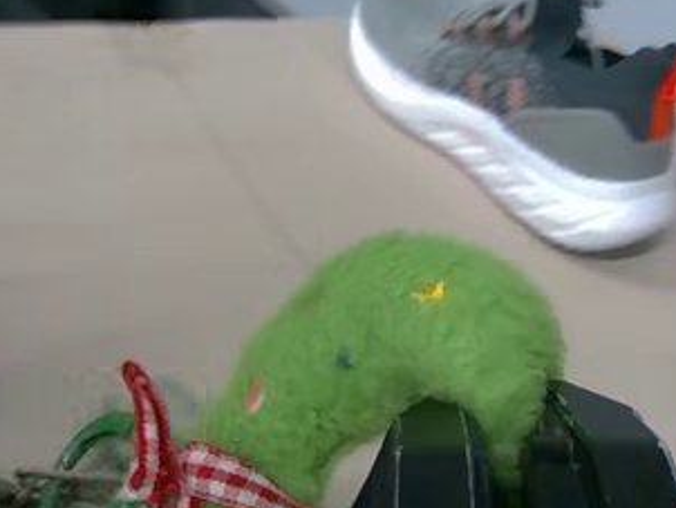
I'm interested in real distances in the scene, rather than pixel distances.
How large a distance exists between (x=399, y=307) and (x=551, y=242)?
0.420 m

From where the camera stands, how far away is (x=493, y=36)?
534 millimetres

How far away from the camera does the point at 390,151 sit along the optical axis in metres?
0.556

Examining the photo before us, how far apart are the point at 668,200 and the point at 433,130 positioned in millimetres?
151

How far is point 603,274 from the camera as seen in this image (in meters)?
0.489

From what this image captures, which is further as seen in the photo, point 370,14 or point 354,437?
point 370,14

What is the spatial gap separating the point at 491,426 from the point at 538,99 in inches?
17.10

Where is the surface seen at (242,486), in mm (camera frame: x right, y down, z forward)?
(-11, 27, 101)

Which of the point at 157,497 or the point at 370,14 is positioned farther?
the point at 370,14

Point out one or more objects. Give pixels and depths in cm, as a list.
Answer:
- keychain (352, 354): 9.8 cm

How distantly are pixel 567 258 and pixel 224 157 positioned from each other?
20.4 cm

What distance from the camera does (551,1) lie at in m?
0.518

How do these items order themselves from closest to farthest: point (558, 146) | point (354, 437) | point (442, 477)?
point (442, 477), point (354, 437), point (558, 146)

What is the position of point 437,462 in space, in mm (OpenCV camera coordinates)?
(8, 17, 72)

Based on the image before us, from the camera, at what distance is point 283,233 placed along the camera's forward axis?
1.553 feet

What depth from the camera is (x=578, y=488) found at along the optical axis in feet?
0.230

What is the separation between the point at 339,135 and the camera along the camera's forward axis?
56.0 centimetres

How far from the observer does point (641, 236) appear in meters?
0.475
